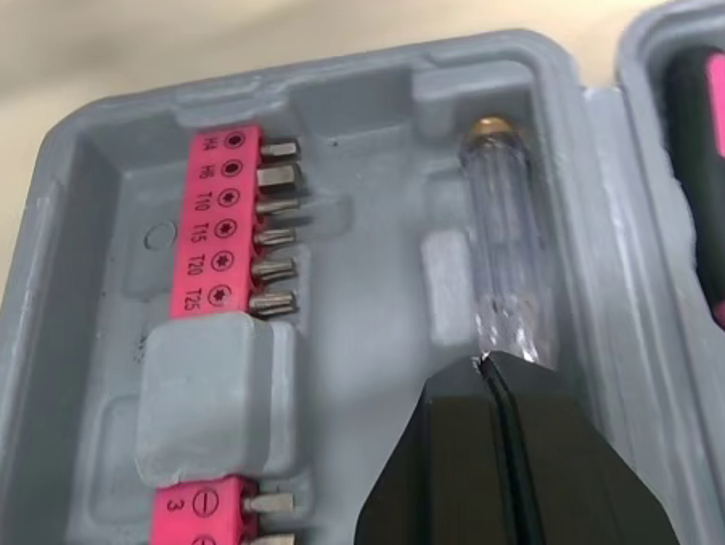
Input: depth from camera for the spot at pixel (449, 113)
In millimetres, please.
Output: 145 millimetres
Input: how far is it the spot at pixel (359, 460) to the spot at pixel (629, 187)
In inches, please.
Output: 3.0 inches
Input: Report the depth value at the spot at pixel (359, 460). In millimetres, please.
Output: 120 millimetres
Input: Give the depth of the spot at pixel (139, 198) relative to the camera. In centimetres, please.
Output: 16.6 centimetres
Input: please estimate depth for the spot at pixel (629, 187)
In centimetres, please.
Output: 12.1 centimetres
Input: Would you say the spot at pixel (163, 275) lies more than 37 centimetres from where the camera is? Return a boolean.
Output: false
